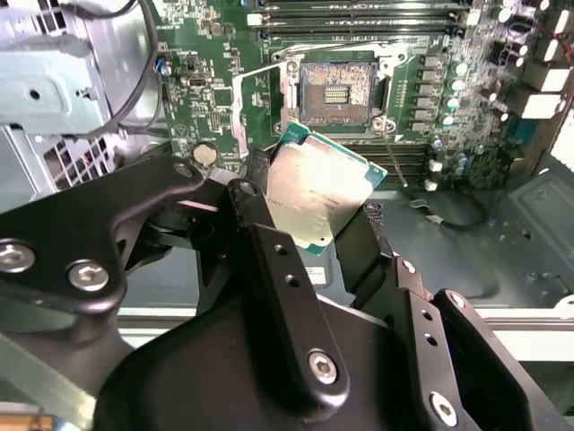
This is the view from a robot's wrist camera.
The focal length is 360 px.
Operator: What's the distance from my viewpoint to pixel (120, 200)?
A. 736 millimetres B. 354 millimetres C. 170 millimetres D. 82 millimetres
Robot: D
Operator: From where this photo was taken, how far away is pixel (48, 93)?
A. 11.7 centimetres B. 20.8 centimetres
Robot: B
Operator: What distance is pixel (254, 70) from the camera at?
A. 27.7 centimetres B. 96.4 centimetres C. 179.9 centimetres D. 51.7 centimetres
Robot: A
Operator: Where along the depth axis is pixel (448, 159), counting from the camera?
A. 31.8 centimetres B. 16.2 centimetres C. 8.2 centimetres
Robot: A
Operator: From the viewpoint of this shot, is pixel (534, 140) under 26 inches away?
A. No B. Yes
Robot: B
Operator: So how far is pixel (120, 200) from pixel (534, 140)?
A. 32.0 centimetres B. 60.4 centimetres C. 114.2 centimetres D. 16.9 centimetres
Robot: A
